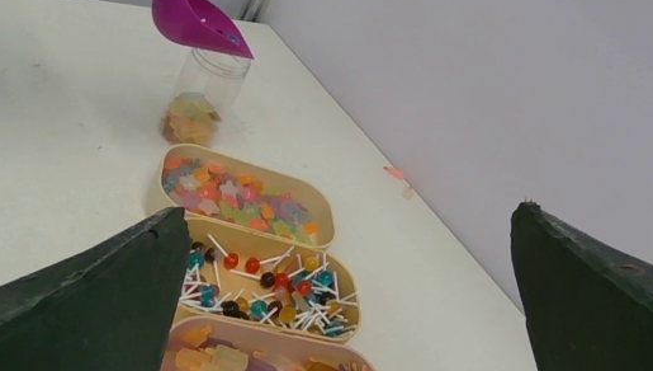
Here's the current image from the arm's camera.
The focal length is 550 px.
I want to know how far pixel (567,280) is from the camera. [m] The camera is 0.111 m from pixel (567,280).
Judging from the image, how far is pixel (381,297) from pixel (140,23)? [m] Straight line: 0.513 m.
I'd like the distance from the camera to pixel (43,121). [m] Around 0.555 m.
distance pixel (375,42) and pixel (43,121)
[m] approx 0.489 m
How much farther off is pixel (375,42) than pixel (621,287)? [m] Estimated 0.757 m.
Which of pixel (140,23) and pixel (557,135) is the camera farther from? Pixel (140,23) is the farther one.
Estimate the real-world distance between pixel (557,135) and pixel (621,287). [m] It's about 0.631 m.
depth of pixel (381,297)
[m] 0.610 m or so.
